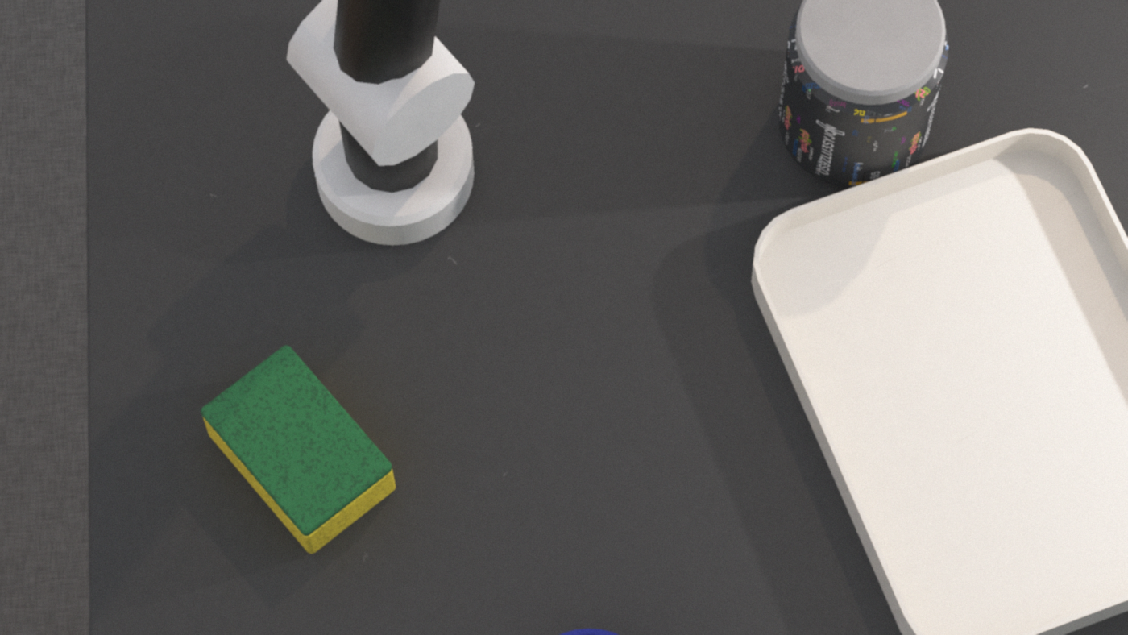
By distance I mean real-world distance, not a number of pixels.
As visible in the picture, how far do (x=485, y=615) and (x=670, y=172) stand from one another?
11.33 inches

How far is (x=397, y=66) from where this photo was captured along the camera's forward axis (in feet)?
5.102

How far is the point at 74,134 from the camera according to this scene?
2.641 m

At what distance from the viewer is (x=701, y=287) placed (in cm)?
170.3

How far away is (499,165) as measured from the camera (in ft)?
5.685

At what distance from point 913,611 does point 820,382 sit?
142 millimetres

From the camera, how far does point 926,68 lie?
161.9 centimetres

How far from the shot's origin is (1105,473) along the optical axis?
5.429 feet

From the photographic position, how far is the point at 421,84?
156.5cm

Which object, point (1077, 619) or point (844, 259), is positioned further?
point (844, 259)

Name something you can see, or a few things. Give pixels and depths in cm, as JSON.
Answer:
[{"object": "sponge", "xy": [299, 449], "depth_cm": 162.7}]

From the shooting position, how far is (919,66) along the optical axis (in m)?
1.619

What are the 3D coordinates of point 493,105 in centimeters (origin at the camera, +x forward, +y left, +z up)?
(174.7, 4.2, 12.5)

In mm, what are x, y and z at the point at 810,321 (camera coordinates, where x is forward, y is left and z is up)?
(1691, -140, -3)

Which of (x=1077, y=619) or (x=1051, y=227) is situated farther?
(x=1051, y=227)

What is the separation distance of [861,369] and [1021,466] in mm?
105

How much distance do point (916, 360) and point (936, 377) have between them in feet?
0.049
